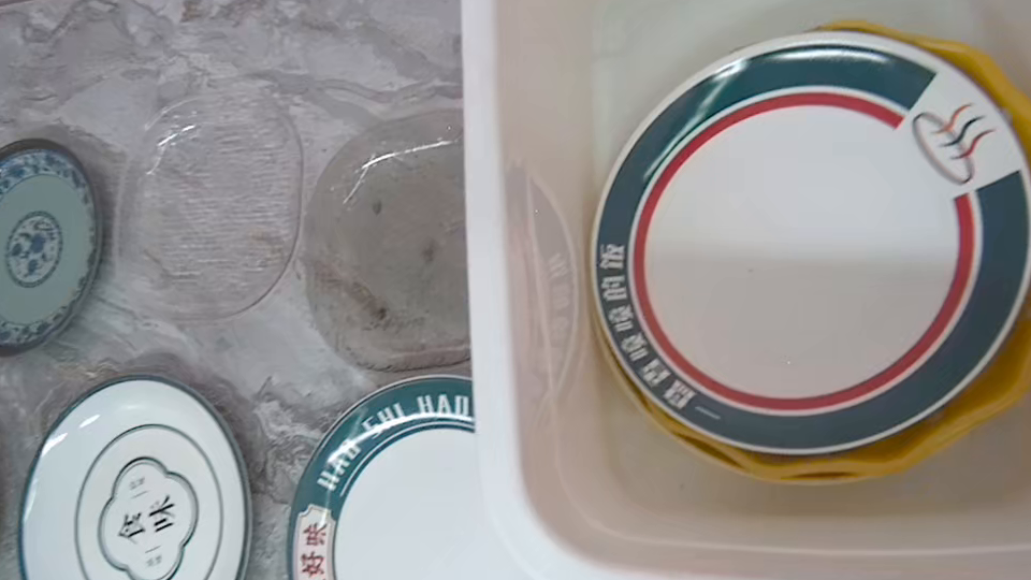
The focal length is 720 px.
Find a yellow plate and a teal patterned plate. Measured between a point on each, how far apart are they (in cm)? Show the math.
Yellow plate: pixel (1002, 387), depth ≈ 29.2 cm
Teal patterned plate: pixel (20, 235), depth ≈ 54.2 cm
Difference in the image plane ≈ 55.6 cm
Depth difference = 54.2 − 29.2 = 25.0 cm
Distance = √(difference in the image plane² + depth difference²) = √(55.6² + 25.0²) = 61.0 cm
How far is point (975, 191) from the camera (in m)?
0.306
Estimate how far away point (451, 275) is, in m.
0.433
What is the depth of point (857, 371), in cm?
32.1
